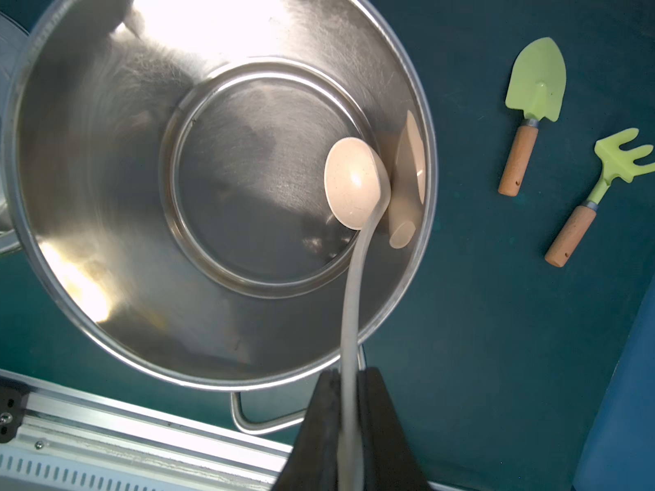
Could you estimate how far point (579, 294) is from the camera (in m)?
0.383

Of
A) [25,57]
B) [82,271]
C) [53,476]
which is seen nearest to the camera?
[25,57]

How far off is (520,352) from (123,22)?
546 mm

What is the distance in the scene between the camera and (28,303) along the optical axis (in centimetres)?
35.0

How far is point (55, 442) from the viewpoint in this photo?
373mm

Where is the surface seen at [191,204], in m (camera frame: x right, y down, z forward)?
(-0.161, -0.047, 0.335)

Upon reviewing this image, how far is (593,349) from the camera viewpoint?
1.304 ft

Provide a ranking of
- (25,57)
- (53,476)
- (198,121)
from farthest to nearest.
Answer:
(53,476), (198,121), (25,57)

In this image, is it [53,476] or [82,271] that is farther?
[53,476]

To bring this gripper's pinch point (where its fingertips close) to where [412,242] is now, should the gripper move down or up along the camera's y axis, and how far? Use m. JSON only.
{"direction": "up", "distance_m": 0.049}

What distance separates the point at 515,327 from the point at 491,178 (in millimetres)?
203

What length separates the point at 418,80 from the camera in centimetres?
16.6

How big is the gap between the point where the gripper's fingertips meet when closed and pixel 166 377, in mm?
141

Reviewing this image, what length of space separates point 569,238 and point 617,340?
7.46 inches

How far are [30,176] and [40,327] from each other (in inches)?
11.20

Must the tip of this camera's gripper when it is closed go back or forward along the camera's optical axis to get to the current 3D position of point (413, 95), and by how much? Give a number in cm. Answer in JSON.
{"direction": "forward", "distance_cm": 7.6}

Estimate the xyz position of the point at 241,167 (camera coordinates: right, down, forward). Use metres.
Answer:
(-0.102, -0.088, 0.332)

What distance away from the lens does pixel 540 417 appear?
0.410 metres

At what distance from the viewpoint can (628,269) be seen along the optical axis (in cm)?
38.0

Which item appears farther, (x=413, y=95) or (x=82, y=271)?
(x=82, y=271)

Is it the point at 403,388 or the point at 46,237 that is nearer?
the point at 46,237

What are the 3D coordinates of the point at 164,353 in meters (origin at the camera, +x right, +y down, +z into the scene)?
(-0.112, 0.069, 0.200)

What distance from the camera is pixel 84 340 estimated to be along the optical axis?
36.0 centimetres

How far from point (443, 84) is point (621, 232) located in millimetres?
328

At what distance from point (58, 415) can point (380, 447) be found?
0.487m

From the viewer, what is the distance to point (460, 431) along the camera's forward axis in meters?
0.406

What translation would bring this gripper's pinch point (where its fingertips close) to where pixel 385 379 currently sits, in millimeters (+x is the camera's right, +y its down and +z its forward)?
(77, 127, 291)
